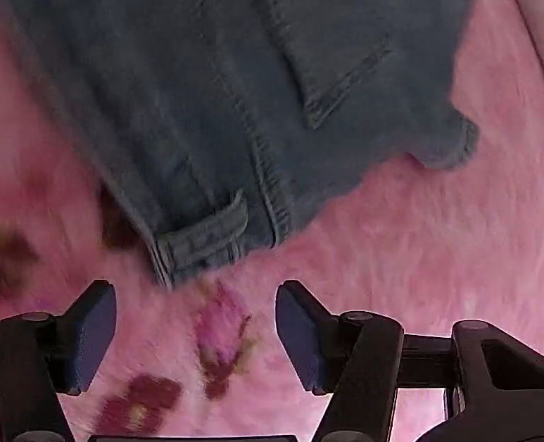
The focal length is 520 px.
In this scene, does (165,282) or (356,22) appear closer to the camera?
(165,282)

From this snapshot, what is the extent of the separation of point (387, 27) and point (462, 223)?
16.3 centimetres

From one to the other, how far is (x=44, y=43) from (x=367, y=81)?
0.177 metres

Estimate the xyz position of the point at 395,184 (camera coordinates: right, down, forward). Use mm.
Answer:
(78, -22, 323)

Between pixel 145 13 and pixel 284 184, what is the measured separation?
0.093 metres

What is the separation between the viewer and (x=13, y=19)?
154mm

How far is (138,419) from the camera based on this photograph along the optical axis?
18.2 cm

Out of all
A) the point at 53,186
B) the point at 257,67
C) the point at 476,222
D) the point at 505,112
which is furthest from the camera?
the point at 505,112

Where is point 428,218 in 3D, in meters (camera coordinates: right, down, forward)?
(0.107, 0.000, 0.345)

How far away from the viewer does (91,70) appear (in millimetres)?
170

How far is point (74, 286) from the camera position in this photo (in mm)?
172

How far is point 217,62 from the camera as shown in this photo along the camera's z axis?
8.00 inches

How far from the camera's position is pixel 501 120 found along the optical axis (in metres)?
0.474

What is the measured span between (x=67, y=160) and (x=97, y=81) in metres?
0.030

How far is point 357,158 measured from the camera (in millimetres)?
268

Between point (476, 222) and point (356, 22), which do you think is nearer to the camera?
point (356, 22)

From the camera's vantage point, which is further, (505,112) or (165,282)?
(505,112)

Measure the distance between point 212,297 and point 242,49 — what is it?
4.11 inches

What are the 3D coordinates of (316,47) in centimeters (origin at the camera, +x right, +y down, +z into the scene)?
(2.3, -8.4, 24.5)

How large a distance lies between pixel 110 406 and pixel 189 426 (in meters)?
0.037

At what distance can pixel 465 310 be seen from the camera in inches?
14.51

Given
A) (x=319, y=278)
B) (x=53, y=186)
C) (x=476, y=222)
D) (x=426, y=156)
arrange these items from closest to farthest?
(x=53, y=186)
(x=319, y=278)
(x=426, y=156)
(x=476, y=222)

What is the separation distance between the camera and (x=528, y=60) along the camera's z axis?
1.895ft
